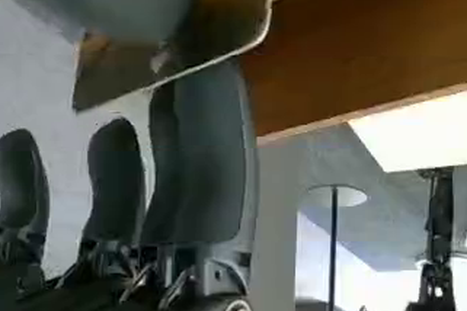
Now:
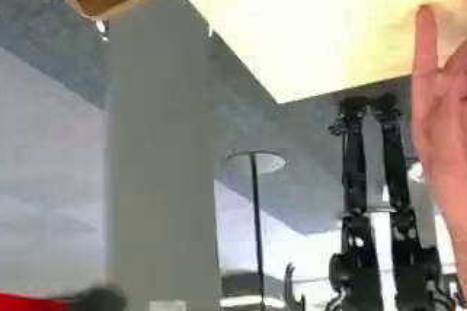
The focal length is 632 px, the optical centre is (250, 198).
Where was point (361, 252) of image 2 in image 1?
[440, 303]
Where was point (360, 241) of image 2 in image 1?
[439, 291]
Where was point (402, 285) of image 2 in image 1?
out of view
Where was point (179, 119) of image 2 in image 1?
[267, 154]
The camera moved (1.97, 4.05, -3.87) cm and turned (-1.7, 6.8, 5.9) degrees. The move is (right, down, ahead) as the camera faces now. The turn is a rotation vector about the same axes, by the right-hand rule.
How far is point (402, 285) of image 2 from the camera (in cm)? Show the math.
Same point in image 1: out of view, so can't triangulate
Estimated depth ≈ 197.8 cm
